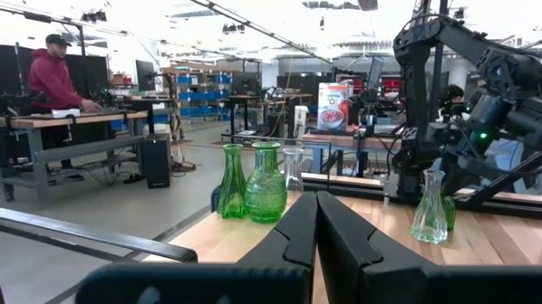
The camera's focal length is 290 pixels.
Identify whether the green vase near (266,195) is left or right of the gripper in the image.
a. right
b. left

b. left

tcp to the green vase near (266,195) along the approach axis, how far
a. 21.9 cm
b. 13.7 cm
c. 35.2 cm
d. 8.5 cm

c. 35.2 cm

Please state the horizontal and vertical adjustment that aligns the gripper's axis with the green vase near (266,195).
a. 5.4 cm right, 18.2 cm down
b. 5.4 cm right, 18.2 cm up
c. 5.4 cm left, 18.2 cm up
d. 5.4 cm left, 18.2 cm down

d. 5.4 cm left, 18.2 cm down

